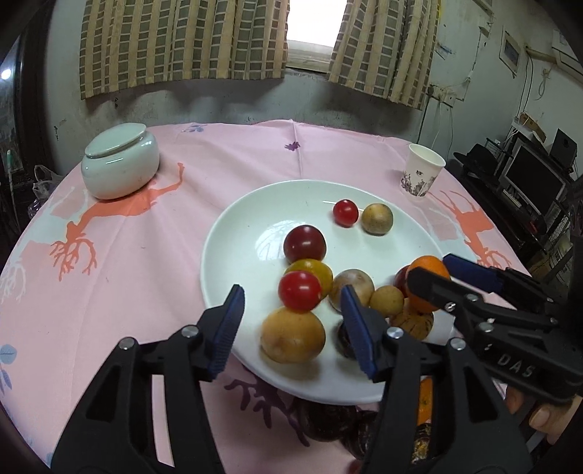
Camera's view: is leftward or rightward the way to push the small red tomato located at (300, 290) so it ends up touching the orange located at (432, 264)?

rightward

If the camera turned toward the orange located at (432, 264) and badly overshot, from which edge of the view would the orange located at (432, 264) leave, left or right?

left

